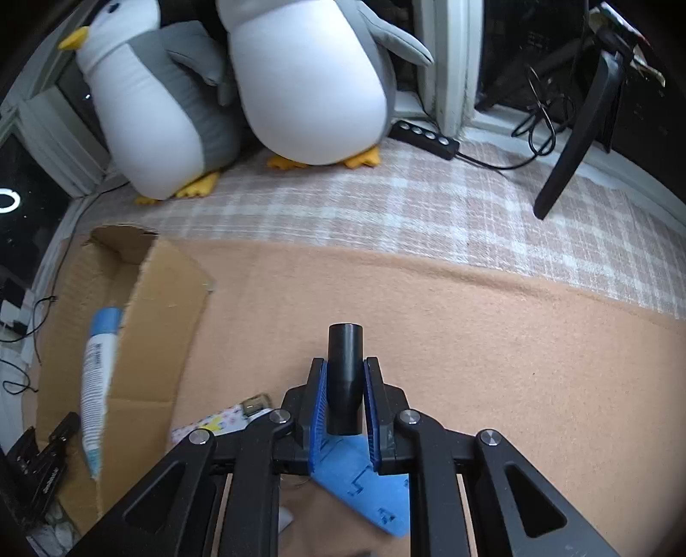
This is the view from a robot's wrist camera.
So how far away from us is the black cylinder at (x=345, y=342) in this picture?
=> 11.5 cm
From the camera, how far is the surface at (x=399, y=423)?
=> 7.3 cm
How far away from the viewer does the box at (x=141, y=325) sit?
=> 11.8 cm
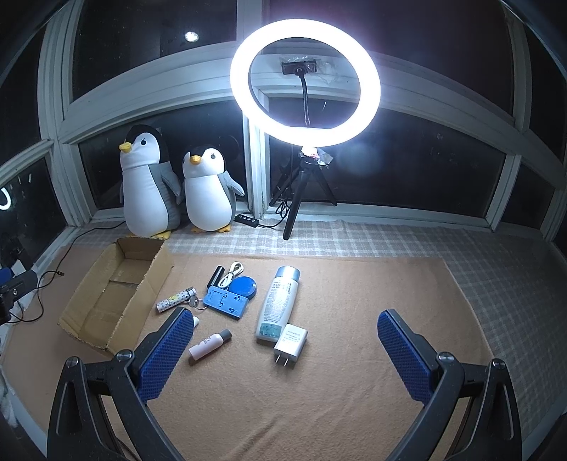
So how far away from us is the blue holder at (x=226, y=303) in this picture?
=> 35.6 cm
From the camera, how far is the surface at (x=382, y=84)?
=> 35.7 cm
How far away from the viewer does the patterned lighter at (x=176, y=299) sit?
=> 35.4 cm
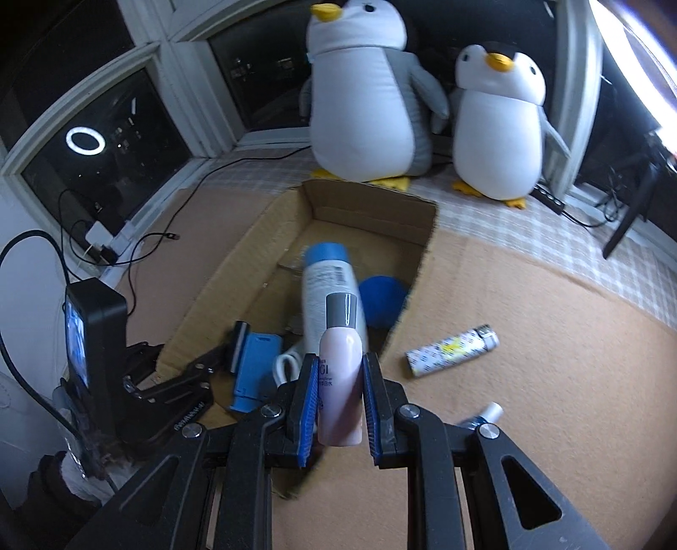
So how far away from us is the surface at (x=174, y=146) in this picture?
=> 47.1 cm
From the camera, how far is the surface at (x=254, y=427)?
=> 6.8 cm
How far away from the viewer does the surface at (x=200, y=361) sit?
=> 20.2 cm
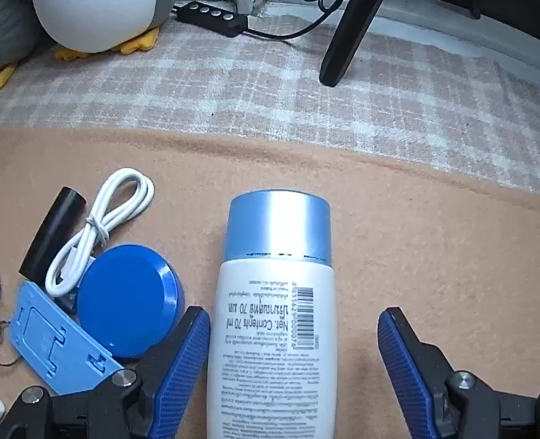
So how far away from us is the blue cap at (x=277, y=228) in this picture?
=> 12.4 cm
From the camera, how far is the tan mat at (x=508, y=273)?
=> 14.4 cm
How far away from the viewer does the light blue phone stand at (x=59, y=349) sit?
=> 11.8 cm
